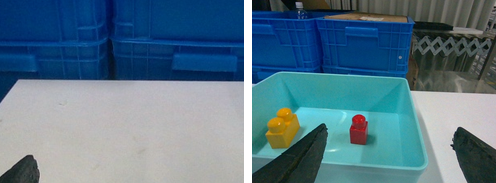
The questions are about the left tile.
* **the point at column 33, row 115 to the bare white bench seen at column 157, row 159 straight line:** 18.6 cm
* **the point at column 10, row 17 to the point at column 88, row 144 straight line:** 24.1 cm
* **the point at column 88, row 25 to the point at column 74, row 120 straight line:** 15.4 cm
* **the point at column 56, row 178 to the point at column 104, row 117 straight line:** 12.0 cm
* **nearer to lens (the bare white bench seen at column 157, row 159 / the point at column 74, row 120):** The bare white bench seen at column 157, row 159
